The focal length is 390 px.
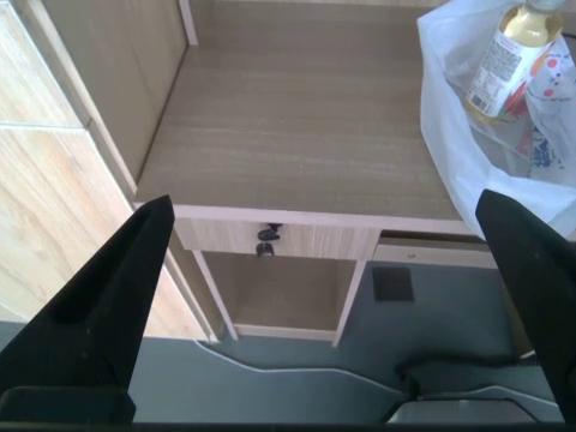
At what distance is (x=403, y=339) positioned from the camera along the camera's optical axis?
1098mm

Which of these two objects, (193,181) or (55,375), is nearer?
(55,375)

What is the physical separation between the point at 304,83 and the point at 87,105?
32.6 centimetres

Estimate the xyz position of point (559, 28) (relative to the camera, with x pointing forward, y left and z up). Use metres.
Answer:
(0.473, -0.317, 0.219)

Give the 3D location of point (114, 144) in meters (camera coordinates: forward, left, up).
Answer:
(0.450, 0.196, 0.080)

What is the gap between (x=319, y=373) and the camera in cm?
104.8

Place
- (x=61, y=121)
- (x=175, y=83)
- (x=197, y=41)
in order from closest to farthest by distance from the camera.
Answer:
(x=61, y=121) → (x=175, y=83) → (x=197, y=41)

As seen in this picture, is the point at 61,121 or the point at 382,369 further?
the point at 382,369

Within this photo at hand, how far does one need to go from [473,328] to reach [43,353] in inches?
47.99

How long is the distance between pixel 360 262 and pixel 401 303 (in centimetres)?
57.5

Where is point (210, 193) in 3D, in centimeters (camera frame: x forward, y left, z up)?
(49.4, 9.6, 2.6)

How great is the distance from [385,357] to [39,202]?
35.30 inches

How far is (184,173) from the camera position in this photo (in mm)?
514

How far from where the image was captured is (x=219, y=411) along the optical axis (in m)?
1.000

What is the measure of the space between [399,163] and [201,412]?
2.691 ft

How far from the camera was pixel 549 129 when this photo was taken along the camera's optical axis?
52.0 cm

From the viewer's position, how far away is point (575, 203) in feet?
1.511

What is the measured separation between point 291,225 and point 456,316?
0.817m

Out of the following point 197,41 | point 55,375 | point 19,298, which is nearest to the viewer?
point 55,375

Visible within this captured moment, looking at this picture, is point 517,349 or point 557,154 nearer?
point 557,154

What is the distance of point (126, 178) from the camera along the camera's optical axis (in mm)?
494

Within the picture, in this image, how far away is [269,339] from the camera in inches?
43.24

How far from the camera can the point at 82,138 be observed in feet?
1.366
